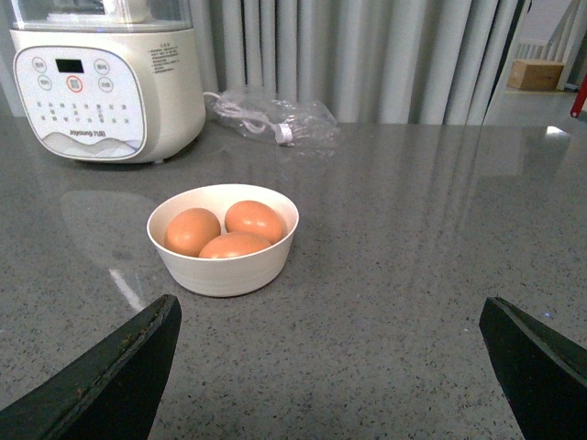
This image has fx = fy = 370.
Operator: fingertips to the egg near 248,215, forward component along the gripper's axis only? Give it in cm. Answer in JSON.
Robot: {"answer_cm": 19.3}
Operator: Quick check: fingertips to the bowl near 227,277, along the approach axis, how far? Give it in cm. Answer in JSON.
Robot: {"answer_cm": 12.7}
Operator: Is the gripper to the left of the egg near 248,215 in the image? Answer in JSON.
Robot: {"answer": false}
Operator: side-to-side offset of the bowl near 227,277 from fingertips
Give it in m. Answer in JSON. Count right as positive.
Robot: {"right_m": -0.055}
